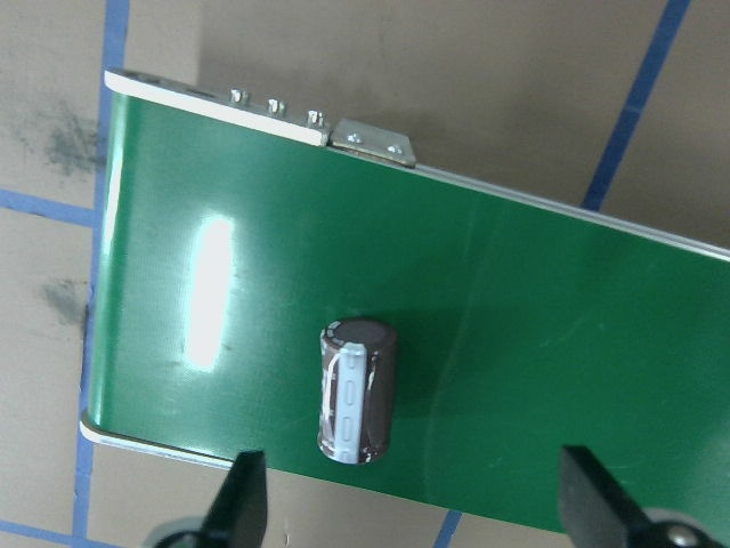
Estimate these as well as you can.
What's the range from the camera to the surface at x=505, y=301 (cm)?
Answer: 21.3 cm
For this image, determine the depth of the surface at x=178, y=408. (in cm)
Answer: 23.3 cm
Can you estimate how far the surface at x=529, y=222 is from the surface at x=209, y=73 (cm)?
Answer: 16.3 cm
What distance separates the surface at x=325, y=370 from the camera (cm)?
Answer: 20.5 cm
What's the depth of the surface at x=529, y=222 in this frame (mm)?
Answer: 201 mm
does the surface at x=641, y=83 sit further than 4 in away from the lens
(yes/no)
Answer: yes
